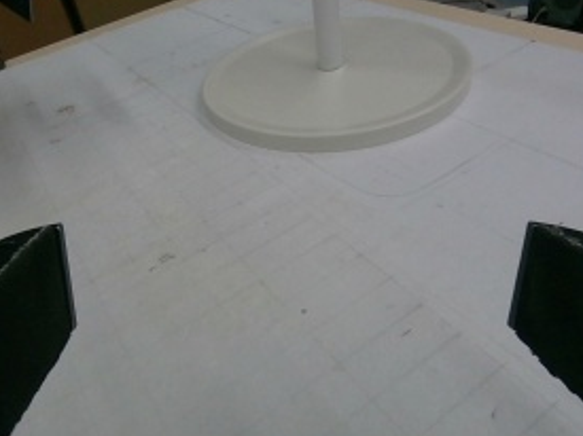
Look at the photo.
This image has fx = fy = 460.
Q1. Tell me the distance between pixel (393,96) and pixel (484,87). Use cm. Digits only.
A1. 6.8

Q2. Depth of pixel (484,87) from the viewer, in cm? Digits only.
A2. 34.1

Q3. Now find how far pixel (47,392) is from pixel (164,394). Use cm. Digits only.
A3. 5.4

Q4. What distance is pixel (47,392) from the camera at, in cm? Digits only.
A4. 18.8

